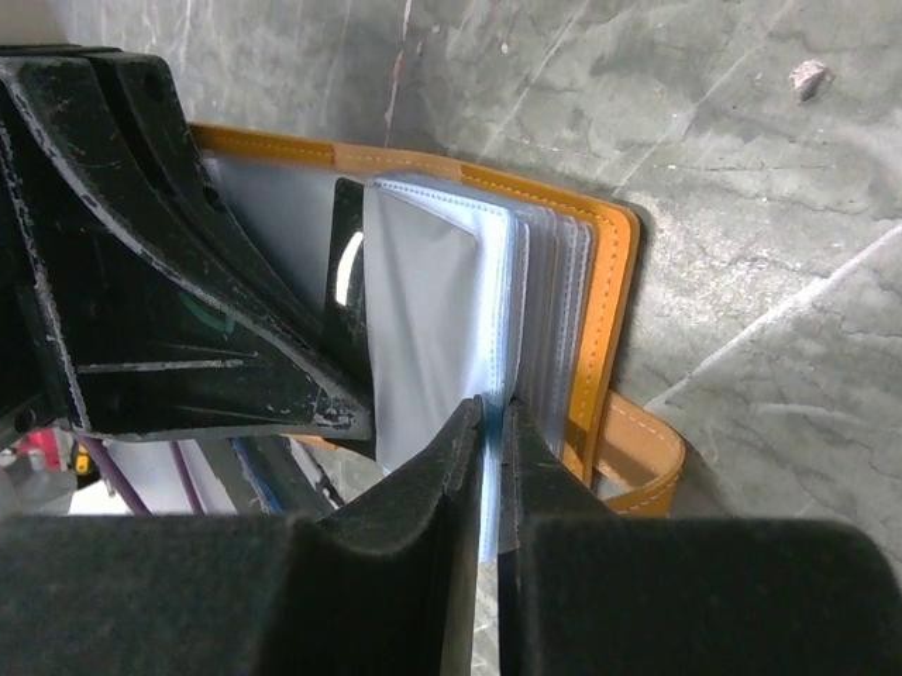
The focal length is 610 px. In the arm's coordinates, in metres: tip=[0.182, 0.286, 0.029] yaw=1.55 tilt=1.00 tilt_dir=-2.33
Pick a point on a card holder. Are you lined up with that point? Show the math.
Card holder: at (610, 304)
Where the gripper would land if lowered vertically: (548, 394)
Gap right in the image ≈ 0.022 m
Gap up in the image ≈ 0.028 m
Image right, in the arm's axes = (cos(yaw), sin(yaw)) = (cos(1.55), sin(1.55)) = (0.021, 1.000)
Image up, in the arm's axes = (-sin(yaw), cos(yaw)) = (-1.000, 0.021)
Move = gap right × image right + gap up × image up = 0.022 × (0.021, 1.000) + 0.028 × (-1.000, 0.021) = (-0.028, 0.023) m
Goal = tip + move = (0.182, 0.286) + (-0.028, 0.023) = (0.154, 0.309) m
Length of the move = √((-0.028)² + 0.023²) = 0.036 m
Lined up (within 0.02 m)? 0.036 ≥ 0.02, so no
